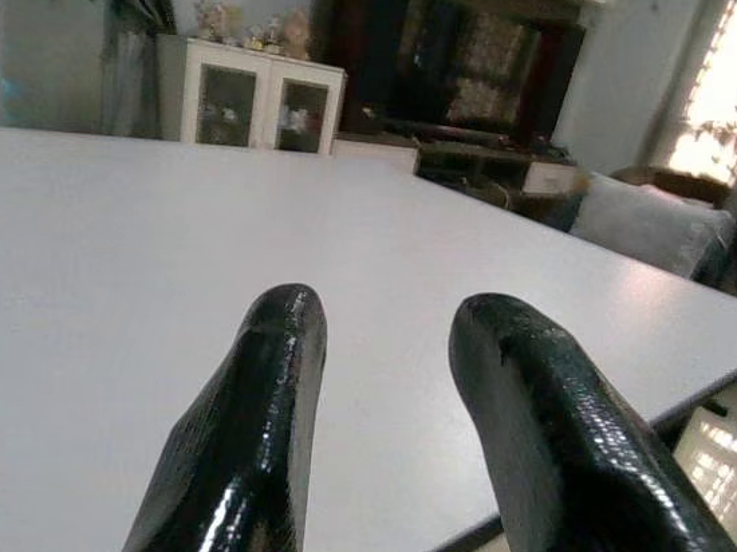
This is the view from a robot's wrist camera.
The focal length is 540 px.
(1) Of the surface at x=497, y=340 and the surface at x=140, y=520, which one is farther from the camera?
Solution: the surface at x=497, y=340
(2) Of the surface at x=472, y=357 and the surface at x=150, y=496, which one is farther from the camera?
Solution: the surface at x=472, y=357
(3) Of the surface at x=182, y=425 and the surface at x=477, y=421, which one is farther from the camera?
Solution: the surface at x=477, y=421
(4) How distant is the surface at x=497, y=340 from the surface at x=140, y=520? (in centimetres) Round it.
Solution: approx. 5 cm
